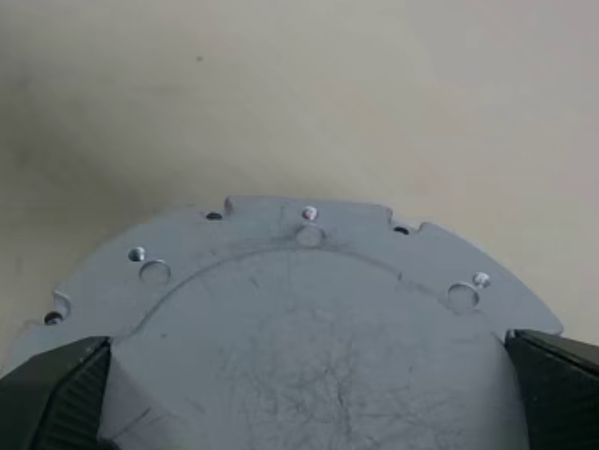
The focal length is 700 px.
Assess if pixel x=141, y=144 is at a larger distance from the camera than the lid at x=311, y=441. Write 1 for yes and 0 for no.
1
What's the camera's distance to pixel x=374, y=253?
around 112 millimeters
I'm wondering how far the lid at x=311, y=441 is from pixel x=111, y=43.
around 117 millimeters
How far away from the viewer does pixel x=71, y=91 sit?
around 158 millimeters
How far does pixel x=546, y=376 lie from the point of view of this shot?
around 90 millimeters
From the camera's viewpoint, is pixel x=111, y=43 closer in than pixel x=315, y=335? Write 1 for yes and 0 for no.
0
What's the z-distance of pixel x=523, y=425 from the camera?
around 94 millimeters
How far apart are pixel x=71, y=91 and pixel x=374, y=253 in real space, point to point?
around 86 millimeters
